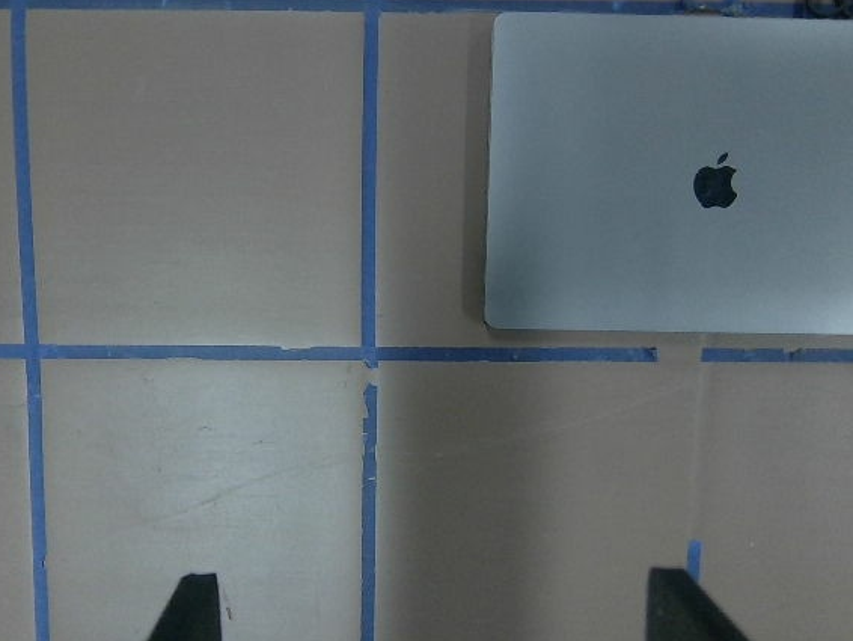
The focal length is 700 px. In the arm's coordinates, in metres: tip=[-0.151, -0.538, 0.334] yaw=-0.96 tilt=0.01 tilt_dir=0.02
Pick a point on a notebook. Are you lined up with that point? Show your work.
Notebook: at (674, 180)
Going straight down, the gripper lands at: (390, 368)
Error right in the image ~ 0.194 m
Error up in the image ~ 0.129 m
Image right, in the arm's axes = (cos(yaw), sin(yaw)) = (cos(-0.96), sin(-0.96)) = (0.574, -0.819)
Image up, in the arm's axes = (-sin(yaw), cos(yaw)) = (0.819, 0.574)
Move = error right * image right + error up * image up = 0.194 * (0.574, -0.819) + 0.129 * (0.819, 0.574) = (0.217, -0.085) m
Goal = tip + move = (-0.151, -0.538) + (0.217, -0.085) = (0.066, -0.623) m
Length of the move = sqrt(0.217**2 + (-0.085)**2) = 0.233 m
Lined up (within 0.02 m)? 0.233 >= 0.02, so no
